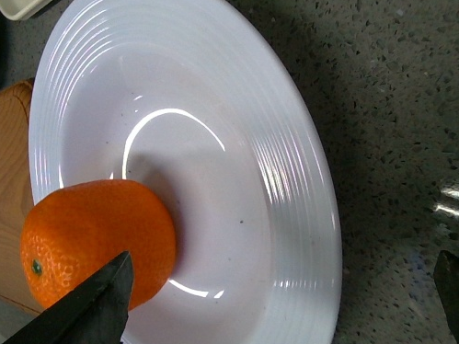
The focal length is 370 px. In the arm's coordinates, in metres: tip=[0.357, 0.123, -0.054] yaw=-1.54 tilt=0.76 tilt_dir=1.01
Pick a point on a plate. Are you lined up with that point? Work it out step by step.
Plate: pixel (160, 91)
Going straight down, the gripper lands at: (322, 237)
Offset right in the picture ≈ -0.098 m
Offset up in the picture ≈ 0.054 m
Picture right, in the arm's axes = (cos(yaw), sin(yaw)) = (cos(-1.54), sin(-1.54)) = (0.031, -1.000)
Picture up, in the arm's axes = (-sin(yaw), cos(yaw)) = (1.000, 0.031)
Move = offset right · picture right + offset up · picture up = -0.098 · (0.031, -1.000) + 0.054 · (1.000, 0.031) = (0.051, 0.100) m
Goal = tip + move = (0.357, 0.123) + (0.051, 0.100) = (0.408, 0.223) m
Distance to move = √(0.051² + 0.100²) = 0.112 m
Lined up (within 0.02 m)? 0.112 ≥ 0.02, so no
